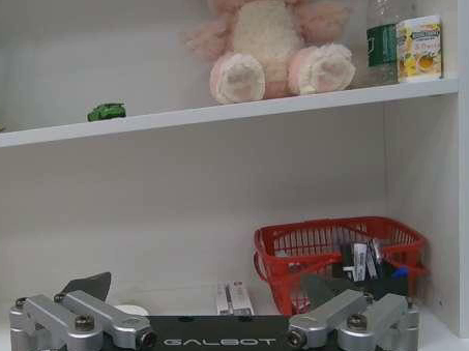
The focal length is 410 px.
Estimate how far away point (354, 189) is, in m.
0.757
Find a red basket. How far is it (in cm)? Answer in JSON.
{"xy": [312, 243], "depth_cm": 76.9}
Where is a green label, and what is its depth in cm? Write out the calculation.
Location: (383, 47)
Edges: (381, 26), (383, 63)
Apparent size = sqrt((383 - 381)^2 + (63 - 26)^2) = 37 px
True size: about 5.2 cm
Depth = focal length * true size / apparent size = 410 * 5.2 / 37 = 57.6 cm
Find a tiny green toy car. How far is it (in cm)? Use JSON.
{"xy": [107, 111], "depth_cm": 57.8}
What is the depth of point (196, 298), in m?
0.767
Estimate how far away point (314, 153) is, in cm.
75.2
